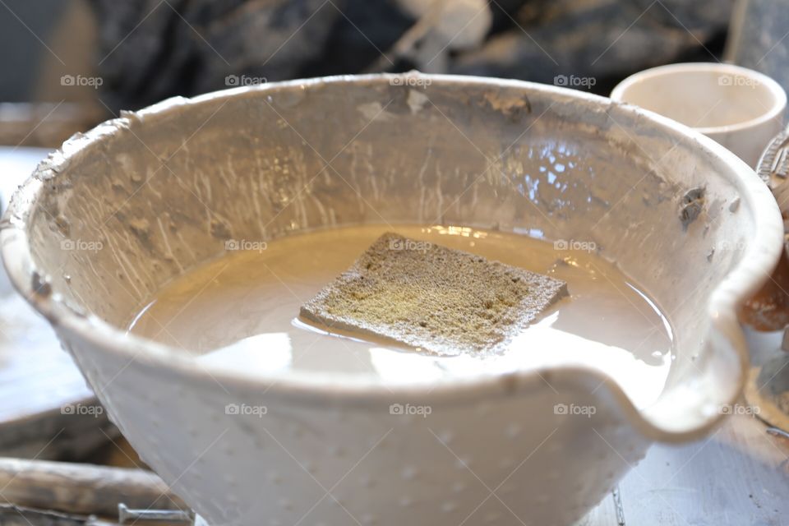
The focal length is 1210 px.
Depth estimate for the white cup located at <712, 102>, please. 638 mm.
Which object lies further away from the lens, the surface at <145, 356> or the cup rim located at <717, 69>? The cup rim located at <717, 69>.
Estimate how far the white cup located at <712, 102> lies from the cup rim located at <717, 69> in the physical scene. 24 mm.
Which is nearer to the camera, would you say: the surface at <307, 426> or the surface at <230, 226>? The surface at <307, 426>.
Quick one: depth of the surface at <133, 252>? 549 mm.
Estimate the real-world distance between the surface at <230, 226> and the surface at <133, 252>. 58 mm.
